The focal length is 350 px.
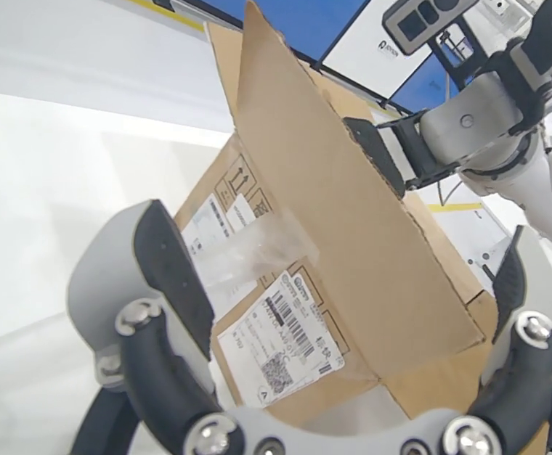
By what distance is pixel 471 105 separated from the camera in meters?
0.190

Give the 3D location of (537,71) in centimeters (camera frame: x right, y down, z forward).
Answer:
(13.2, -8.0, 15.1)

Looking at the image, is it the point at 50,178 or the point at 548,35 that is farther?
the point at 50,178

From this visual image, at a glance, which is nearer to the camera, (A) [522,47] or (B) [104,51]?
(A) [522,47]

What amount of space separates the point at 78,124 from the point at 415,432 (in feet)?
1.583

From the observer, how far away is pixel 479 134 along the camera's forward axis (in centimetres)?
19.1

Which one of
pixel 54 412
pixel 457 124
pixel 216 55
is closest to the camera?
pixel 457 124

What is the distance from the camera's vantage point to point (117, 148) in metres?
0.450

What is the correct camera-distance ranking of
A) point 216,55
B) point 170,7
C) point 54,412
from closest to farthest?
point 54,412 < point 216,55 < point 170,7

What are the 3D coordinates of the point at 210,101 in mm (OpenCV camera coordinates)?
(-357, -693, 1952)

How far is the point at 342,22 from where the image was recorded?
288.8 centimetres

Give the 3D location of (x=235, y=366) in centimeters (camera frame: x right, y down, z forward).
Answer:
(-3.7, 13.0, 34.1)

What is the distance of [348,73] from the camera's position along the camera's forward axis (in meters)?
3.482

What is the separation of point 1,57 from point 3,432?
1.496 metres

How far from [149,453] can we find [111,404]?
0.243 meters

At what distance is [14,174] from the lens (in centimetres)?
35.9

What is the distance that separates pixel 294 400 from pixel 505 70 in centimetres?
28.5

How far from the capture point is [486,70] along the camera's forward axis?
180mm

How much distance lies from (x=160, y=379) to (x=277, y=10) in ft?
9.994

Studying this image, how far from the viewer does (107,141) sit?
1.470ft

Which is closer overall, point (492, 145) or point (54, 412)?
point (492, 145)

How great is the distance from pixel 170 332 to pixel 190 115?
1.822m

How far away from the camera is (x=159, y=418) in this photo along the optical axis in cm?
7.2
